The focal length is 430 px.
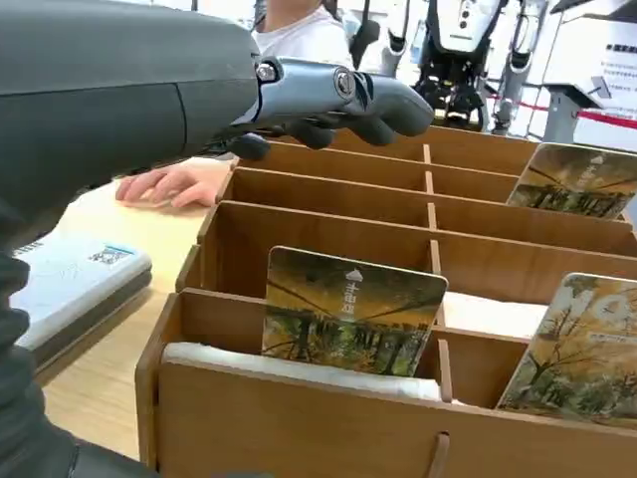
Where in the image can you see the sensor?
(77, 285)

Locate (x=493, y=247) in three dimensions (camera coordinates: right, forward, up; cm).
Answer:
(7.5, 18.2, -0.4)

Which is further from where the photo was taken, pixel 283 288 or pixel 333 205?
pixel 333 205

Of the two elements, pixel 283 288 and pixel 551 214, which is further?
pixel 551 214

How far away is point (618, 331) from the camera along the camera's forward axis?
0.403ft

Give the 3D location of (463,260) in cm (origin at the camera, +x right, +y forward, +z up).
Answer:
(6.4, 18.7, -0.9)

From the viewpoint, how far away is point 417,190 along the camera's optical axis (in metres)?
0.22

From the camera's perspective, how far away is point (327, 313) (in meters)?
0.13

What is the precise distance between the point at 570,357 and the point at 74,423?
195 mm

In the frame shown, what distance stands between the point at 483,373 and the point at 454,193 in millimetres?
101

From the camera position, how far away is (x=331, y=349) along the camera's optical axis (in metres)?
0.14

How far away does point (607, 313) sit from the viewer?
0.12 metres

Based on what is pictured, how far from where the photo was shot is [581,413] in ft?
0.47

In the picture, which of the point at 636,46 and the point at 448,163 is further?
the point at 636,46

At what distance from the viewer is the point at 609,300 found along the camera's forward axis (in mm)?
117

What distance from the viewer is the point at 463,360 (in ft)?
0.47

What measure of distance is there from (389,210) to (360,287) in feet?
0.30

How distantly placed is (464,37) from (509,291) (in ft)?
5.68
